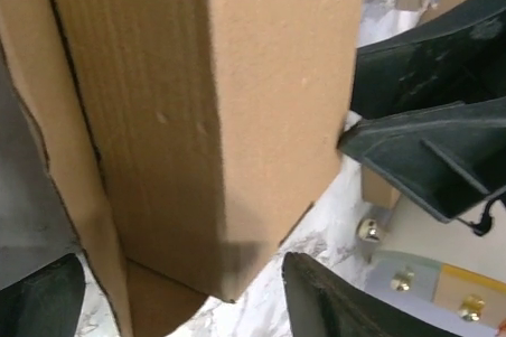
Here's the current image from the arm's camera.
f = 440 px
my fingertips and the box at (180,63): how far apart, in centimetres? No need to be exact.
Answer: Roughly 7 centimeters
